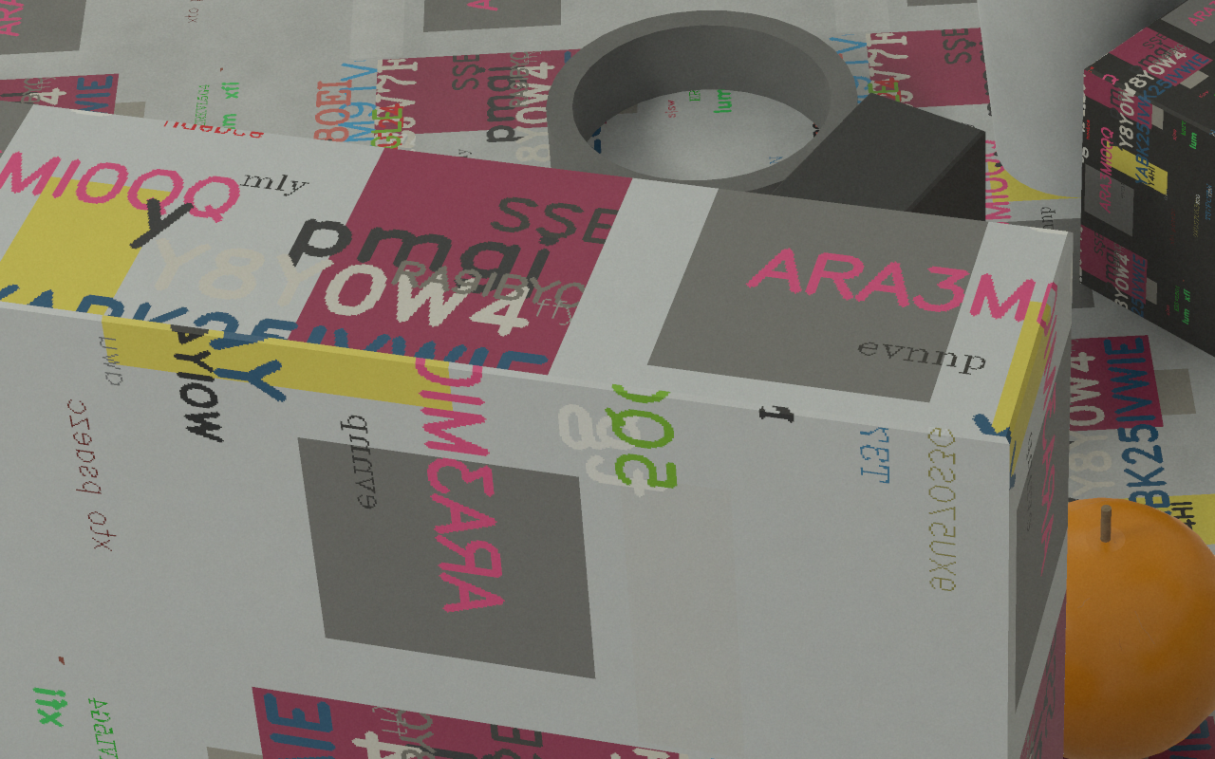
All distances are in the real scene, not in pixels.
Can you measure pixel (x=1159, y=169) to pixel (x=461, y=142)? 22.8 centimeters
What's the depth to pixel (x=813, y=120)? 125.9 centimeters
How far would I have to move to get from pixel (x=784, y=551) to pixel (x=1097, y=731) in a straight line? 30.6 centimeters
